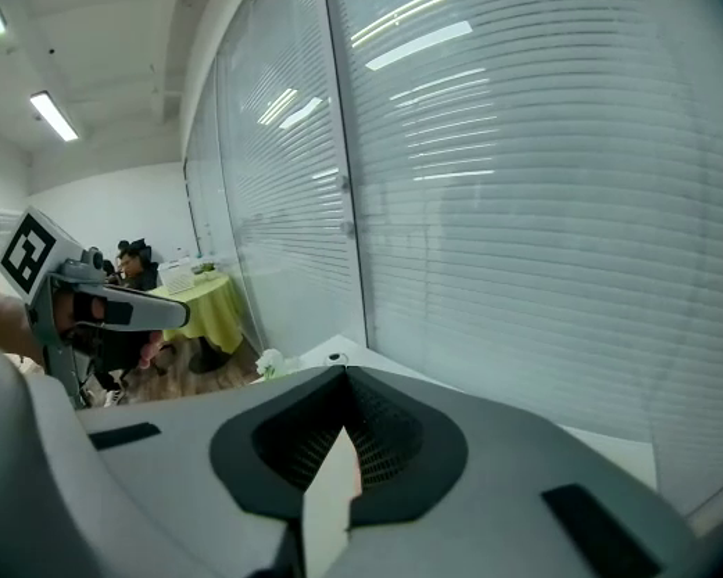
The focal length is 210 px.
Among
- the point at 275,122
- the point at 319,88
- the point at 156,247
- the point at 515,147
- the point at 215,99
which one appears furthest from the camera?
the point at 156,247

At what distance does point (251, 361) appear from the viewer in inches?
67.63

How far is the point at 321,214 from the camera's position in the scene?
0.547m

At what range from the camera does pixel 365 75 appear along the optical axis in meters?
0.314

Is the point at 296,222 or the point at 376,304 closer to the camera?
the point at 376,304

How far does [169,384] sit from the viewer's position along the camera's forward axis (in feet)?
4.469

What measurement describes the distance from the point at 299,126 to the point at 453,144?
17.55 inches

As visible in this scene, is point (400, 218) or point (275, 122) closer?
point (400, 218)

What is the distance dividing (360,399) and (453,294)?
0.339 meters

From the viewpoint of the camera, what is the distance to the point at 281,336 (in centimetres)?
113.1

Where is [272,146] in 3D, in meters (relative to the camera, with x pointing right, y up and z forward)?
(-0.310, 0.498, 0.601)

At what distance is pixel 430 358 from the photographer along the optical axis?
464mm

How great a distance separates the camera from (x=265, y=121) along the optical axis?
58.2cm

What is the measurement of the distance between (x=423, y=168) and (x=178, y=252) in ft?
9.028

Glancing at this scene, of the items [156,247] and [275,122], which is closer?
[275,122]

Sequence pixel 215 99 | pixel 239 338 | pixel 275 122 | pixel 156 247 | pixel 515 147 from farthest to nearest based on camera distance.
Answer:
pixel 156 247
pixel 239 338
pixel 215 99
pixel 275 122
pixel 515 147

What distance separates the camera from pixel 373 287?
1.701ft

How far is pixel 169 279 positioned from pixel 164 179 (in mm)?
2709

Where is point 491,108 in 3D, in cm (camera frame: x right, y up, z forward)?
(20.1, 26.4, 22.1)

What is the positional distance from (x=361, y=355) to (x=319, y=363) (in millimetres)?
112

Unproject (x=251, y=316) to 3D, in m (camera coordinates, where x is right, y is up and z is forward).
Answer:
(-0.832, -0.223, 1.486)

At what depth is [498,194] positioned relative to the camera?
0.270m

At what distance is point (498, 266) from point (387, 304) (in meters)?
0.264
